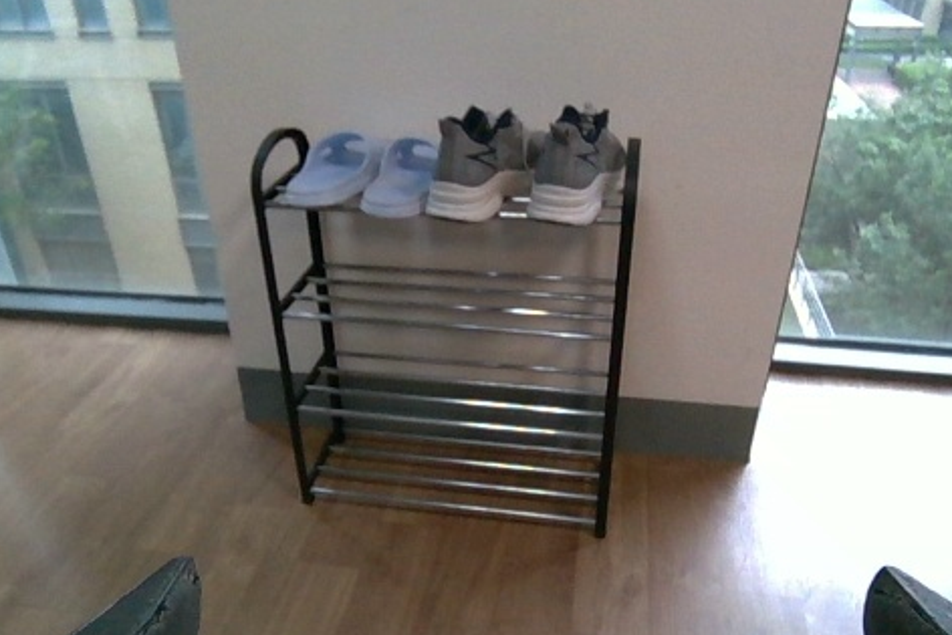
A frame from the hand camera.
### Can you tell me whether the sneaker at (x=483, y=156) or the black-framed rack is closer to the camera?
Should be the sneaker.

### Would a 6 inches slot accommodate the sneaker at (x=483, y=156) widthwise? Reply YES or NO.
YES.

